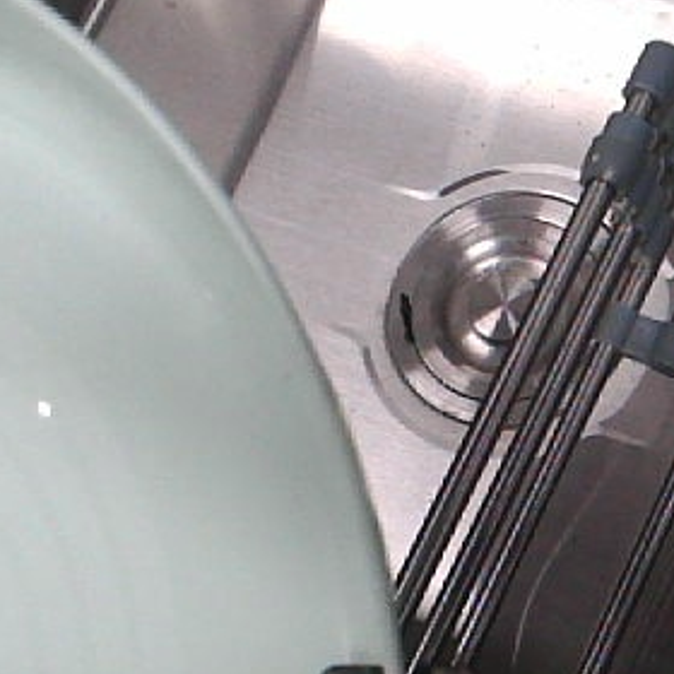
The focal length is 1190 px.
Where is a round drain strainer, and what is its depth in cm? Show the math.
Position in the image: (465, 282)
Edges: (414, 388), (513, 190)
Size in pixels = sqrt((513 - 414)^2 + (388 - 190)^2) = 221 px
Real size ≈ 9.5 cm
Depth = focal length * real size / size in pixels = 1190 * 9.5 / 221 = 51.2 cm
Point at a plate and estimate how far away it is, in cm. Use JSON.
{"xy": [6, 535], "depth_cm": 17.2}
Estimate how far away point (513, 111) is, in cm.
51.8
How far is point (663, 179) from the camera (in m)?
0.322
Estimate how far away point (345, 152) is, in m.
0.540
